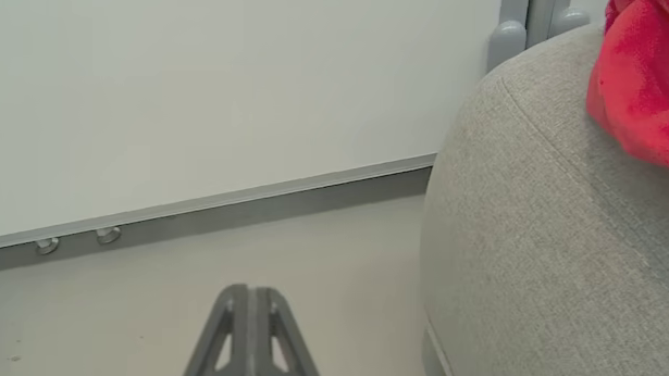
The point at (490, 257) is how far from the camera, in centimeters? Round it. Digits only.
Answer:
33
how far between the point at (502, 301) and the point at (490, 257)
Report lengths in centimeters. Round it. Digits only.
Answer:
3
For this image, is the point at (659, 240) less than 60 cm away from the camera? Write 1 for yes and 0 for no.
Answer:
1
